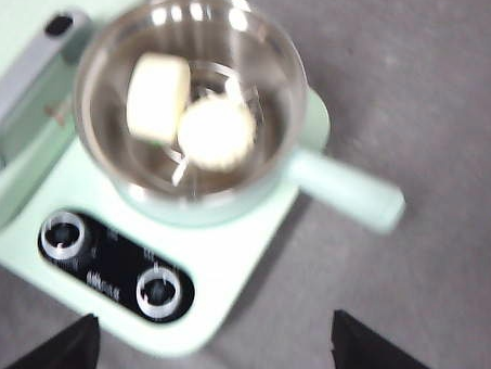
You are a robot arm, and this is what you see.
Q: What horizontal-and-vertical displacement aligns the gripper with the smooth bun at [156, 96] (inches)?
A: Left 1.6 inches / up 1.0 inches.
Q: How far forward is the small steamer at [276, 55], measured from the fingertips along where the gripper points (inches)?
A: 8.8 inches.
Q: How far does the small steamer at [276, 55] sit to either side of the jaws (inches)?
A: Right 1.6 inches.
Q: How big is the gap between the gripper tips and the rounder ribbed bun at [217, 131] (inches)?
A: 8.9 inches.
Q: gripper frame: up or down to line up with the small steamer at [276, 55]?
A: Up.
